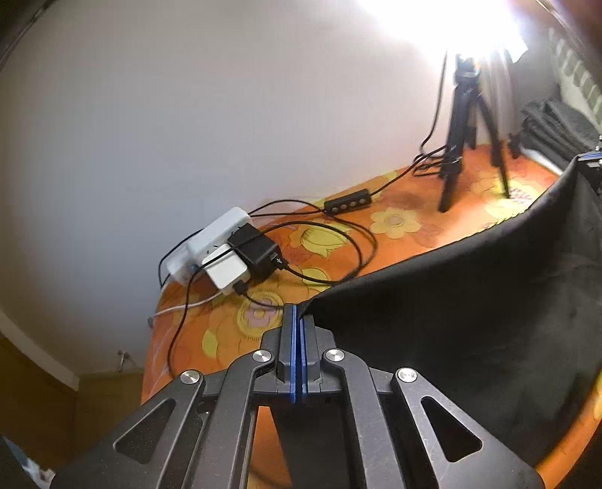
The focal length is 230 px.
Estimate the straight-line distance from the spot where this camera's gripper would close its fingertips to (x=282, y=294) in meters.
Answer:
0.14

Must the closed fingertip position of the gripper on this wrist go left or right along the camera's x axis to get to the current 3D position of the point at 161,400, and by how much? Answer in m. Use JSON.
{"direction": "left", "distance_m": 0.042}

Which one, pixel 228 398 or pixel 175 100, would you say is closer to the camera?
pixel 228 398

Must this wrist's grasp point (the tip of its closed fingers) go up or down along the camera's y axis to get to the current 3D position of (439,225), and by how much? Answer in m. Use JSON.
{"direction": "up", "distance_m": 0.064}

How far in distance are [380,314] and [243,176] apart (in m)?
0.29

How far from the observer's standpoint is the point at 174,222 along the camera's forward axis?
35.5 centimetres

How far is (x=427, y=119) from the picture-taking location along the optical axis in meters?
0.32

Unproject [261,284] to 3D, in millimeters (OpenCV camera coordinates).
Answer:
(-44, 45, 288)

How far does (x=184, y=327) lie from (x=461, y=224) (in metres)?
0.39

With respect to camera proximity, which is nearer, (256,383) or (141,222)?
(256,383)

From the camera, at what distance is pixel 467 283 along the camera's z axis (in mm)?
90

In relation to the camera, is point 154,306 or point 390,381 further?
point 154,306

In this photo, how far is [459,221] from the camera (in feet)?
0.78

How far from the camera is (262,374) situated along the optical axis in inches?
2.93

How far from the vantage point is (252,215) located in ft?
1.19

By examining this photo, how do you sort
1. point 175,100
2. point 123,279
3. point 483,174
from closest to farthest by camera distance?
1. point 175,100
2. point 483,174
3. point 123,279

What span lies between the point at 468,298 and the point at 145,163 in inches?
15.88

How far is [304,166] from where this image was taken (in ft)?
1.12

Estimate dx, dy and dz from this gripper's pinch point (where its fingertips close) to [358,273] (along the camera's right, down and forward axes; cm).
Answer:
(6.8, -0.8, 11.5)

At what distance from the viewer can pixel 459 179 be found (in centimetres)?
29.4

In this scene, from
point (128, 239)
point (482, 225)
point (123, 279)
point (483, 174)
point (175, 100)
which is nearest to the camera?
point (482, 225)

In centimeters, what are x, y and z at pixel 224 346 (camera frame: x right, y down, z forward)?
(-8.2, 11.2, 23.9)

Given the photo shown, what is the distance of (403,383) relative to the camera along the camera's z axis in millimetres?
60

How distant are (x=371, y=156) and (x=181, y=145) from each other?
299 mm

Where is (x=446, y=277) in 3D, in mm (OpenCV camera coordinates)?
(71, 13, 93)

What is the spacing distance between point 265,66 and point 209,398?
0.34 meters

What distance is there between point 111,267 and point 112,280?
42mm
